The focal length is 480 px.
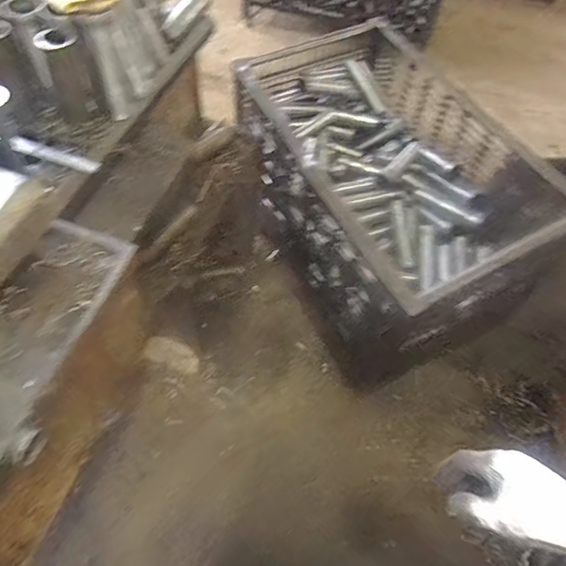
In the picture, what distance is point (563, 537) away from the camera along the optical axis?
0.463 meters

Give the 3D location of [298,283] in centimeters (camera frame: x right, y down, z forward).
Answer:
(5.2, -0.4, 171.0)

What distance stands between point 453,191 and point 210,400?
913 mm

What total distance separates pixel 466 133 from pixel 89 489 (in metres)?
1.362

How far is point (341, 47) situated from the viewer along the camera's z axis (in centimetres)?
135.0

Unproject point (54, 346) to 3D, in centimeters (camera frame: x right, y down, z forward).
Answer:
(-28.0, 7.6, 58.3)

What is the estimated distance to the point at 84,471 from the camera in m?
1.326

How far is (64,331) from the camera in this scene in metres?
0.594

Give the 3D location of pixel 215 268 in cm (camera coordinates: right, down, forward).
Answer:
(-21.6, -5.0, 152.2)

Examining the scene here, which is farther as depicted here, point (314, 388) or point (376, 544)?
point (314, 388)

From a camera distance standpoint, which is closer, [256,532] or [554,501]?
[554,501]

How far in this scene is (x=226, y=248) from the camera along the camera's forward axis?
1576mm

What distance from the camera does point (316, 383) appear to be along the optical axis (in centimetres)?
143.7

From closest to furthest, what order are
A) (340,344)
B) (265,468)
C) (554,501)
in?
(554,501)
(265,468)
(340,344)

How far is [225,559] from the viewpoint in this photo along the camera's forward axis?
51.41 inches

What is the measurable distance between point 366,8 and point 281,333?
1.581 meters

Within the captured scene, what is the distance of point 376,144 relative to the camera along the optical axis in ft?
4.744

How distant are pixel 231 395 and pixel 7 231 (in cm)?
100.2

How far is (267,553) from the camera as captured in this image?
132.8 centimetres

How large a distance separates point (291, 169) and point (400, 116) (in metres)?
0.468

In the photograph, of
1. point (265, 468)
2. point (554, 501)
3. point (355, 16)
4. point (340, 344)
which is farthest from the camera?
point (355, 16)

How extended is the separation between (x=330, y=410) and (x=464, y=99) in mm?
906

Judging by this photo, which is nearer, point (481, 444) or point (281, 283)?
point (481, 444)
